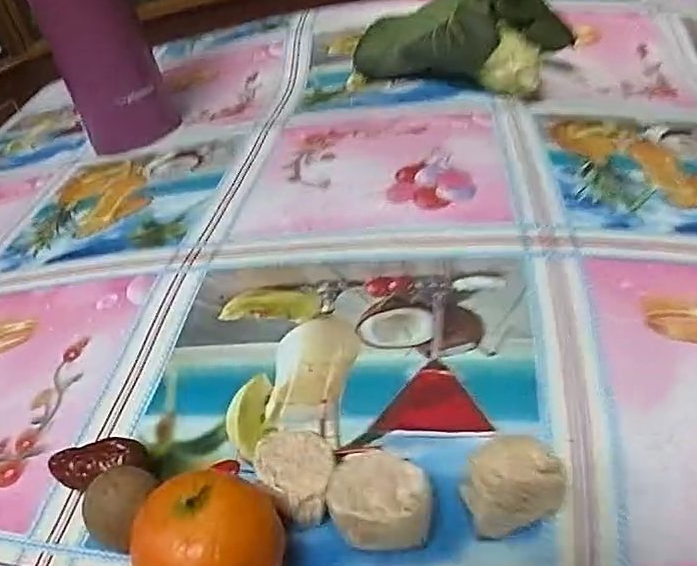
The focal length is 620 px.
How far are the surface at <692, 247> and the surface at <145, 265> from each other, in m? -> 0.228 meters
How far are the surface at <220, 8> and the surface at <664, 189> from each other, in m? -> 1.111 meters
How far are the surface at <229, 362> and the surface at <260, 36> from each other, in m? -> 0.369 meters
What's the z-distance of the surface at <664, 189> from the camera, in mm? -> 255 millimeters
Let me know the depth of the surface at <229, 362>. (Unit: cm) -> 20.0 centimeters
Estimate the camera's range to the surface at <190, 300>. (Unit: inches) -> 9.1 inches
